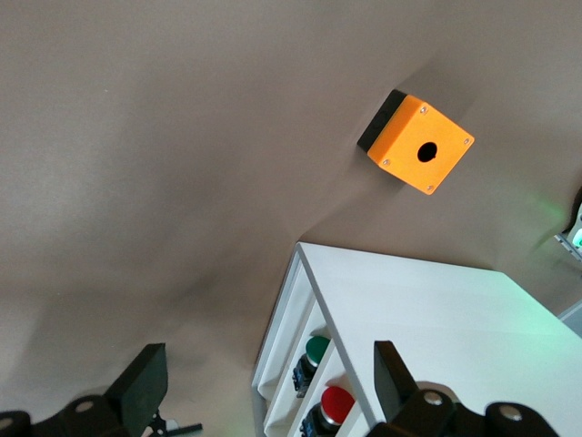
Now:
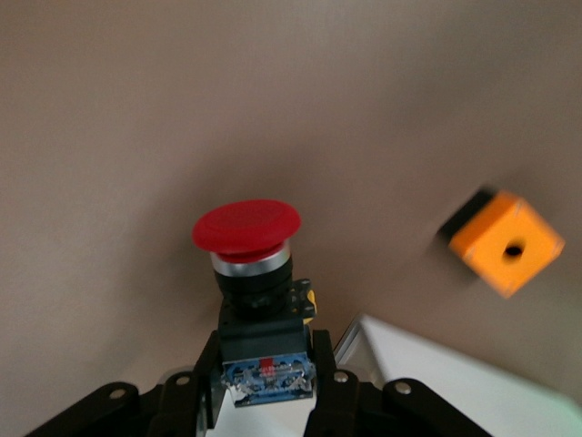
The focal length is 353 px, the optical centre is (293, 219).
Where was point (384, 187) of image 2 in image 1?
[291, 108]
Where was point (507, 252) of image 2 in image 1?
[422, 152]
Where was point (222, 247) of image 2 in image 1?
moved
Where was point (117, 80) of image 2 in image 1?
out of view
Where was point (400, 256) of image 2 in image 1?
[325, 176]
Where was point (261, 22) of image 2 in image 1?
out of view
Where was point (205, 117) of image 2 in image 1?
[72, 68]
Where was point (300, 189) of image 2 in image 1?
[203, 128]
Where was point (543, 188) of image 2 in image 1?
[455, 78]
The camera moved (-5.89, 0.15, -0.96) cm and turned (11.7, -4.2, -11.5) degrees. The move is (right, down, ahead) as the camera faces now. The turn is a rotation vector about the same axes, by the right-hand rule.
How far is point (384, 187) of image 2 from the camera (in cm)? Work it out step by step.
In image 1: (291, 108)
Lens distortion: small
Without the rotation = (291, 108) rotated by (-11.7, 4.2, 11.5) degrees = (331, 187)
Parallax in x = 331 − 384 = -53 px
Pixels from centre = 331 − 293 = 38 px
Depth = (focal length × move right − pixels from centre × move ahead) / parallax = (353 × (-5.89) − 38 × (-0.96)) / (-53) = (-2079.17 − (-36.48)) / (-53) = -2042.69 / (-53) = 38.5 cm
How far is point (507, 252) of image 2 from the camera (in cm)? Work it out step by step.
In image 1: (422, 152)
Lens distortion: small
Without the rotation = (422, 152) rotated by (-11.7, 4.2, 11.5) degrees = (454, 254)
Parallax in x = 454 − 507 = -53 px
Pixels from centre = 454 − 293 = 161 px
Depth = (focal length × move right − pixels from centre × move ahead) / parallax = (353 × (-5.89) − 161 × (-0.96)) / (-53) = (-2079.17 − (-154.56)) / (-53) = -1924.61 / (-53) = 36.3 cm
